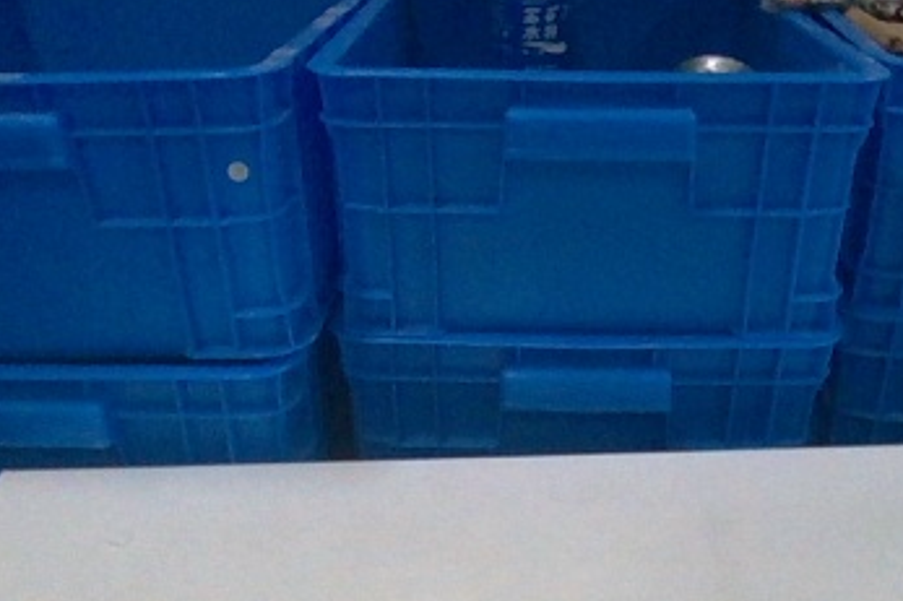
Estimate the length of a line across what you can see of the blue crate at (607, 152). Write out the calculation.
Real size ≈ 29.3 cm
Endpoints: (334, 152), (857, 152)
Size in the image = 857 - 334 = 523 px
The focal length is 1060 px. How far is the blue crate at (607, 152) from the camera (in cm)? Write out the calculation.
Depth = focal length * real size / size in the image = 1060 * 29.3 / 523 = 59.4 cm
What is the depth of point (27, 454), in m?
0.619
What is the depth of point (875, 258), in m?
0.666
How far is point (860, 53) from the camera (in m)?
0.626
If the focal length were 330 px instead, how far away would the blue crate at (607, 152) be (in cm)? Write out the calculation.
Depth = focal length * real size / size in the image = 330 * 29.3 / 523 = 18.5 cm
